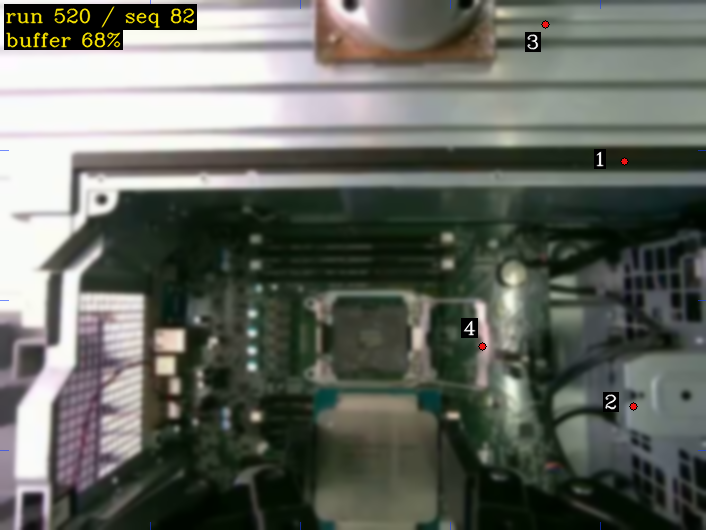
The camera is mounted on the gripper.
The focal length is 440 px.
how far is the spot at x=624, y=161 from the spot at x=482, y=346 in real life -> About 18.2 cm
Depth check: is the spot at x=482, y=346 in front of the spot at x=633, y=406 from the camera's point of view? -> Nope
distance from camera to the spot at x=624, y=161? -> About 20.1 cm
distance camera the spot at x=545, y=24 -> About 38.2 cm
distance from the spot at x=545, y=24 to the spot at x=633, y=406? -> About 32.2 cm
